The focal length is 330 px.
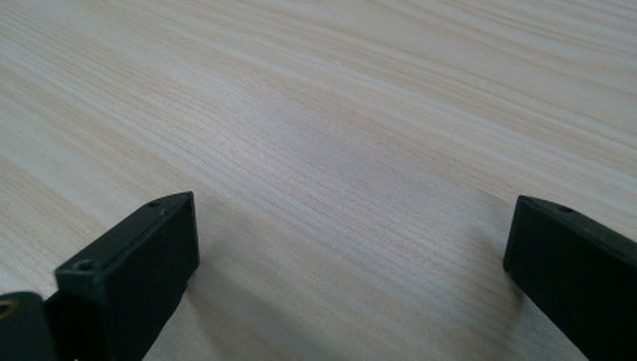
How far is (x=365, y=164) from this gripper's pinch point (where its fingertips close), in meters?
0.01

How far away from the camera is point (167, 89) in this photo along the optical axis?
0.426 ft

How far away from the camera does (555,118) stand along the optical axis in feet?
0.40

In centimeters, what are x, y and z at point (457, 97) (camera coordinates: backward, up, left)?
(-12.8, 3.3, -5.5)

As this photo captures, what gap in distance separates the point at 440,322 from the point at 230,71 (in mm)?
118

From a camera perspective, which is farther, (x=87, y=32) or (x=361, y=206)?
(x=87, y=32)

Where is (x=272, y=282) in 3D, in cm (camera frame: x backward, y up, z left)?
(-9.7, -3.0, 1.3)

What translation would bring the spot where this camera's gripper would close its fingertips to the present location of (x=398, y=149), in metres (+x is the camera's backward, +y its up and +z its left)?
(-0.004, 0.017, -0.020)

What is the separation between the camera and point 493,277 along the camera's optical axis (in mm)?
97

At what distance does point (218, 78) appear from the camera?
0.434 ft

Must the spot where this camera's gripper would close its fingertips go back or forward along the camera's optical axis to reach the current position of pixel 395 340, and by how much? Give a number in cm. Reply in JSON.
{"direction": "back", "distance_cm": 2.3}

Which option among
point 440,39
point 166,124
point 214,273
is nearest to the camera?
point 214,273

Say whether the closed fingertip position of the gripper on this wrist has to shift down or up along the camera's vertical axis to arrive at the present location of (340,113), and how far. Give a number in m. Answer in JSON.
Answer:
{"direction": "up", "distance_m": 0.032}

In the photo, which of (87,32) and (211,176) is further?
(87,32)

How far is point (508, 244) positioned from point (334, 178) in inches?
2.23

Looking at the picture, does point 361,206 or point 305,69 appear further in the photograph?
point 305,69

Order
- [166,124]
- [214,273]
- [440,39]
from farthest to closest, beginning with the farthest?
[440,39]
[166,124]
[214,273]

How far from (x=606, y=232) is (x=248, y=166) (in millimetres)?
96

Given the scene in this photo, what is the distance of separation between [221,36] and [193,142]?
0.06m

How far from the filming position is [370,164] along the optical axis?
114mm

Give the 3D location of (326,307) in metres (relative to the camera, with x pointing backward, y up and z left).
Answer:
(-0.093, -0.036, -0.003)

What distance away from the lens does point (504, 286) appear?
0.314 feet

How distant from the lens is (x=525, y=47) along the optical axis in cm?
14.0

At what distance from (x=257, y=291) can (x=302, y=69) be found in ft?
0.29

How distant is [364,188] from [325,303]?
0.04 metres

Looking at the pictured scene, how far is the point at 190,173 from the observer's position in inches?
4.44

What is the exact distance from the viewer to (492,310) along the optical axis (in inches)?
3.64
